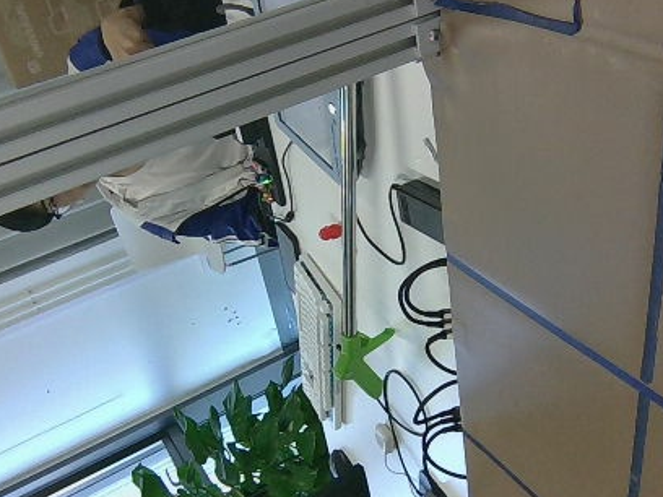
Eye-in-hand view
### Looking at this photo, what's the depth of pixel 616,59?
Roughly 45.0 cm.

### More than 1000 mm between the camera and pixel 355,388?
Yep.

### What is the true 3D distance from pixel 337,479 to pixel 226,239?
Roughly 83.2 cm.

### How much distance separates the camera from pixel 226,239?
Roughly 174.1 cm.

